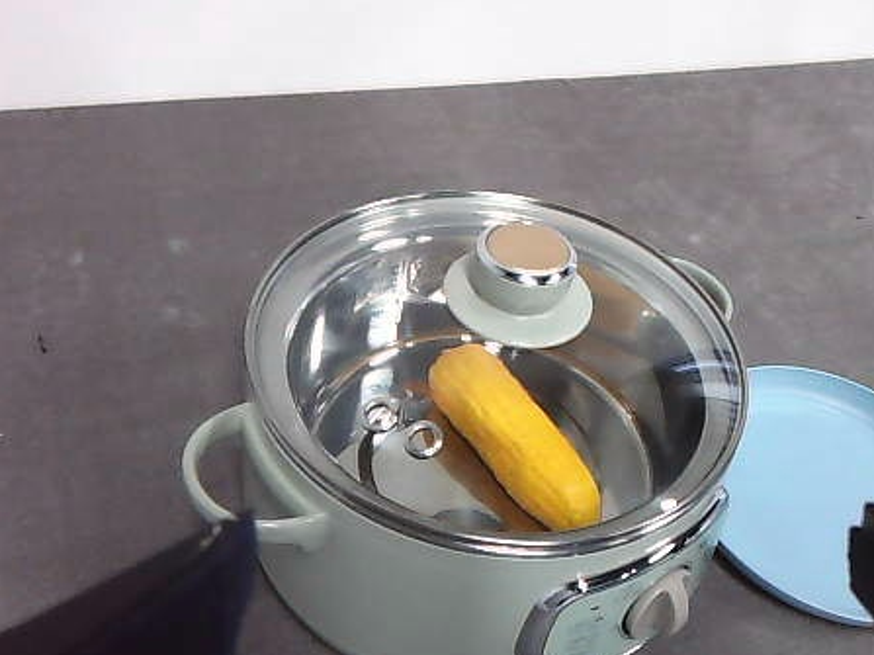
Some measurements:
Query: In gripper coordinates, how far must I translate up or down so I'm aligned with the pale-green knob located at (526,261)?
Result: 2.4 centimetres down.
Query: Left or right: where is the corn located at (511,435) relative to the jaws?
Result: left
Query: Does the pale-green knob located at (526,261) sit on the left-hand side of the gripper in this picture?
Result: Yes.
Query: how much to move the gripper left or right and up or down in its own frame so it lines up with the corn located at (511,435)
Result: 2.5 centimetres left, 12.9 centimetres down.
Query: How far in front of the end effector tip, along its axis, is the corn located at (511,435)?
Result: Roughly 30.5 centimetres.
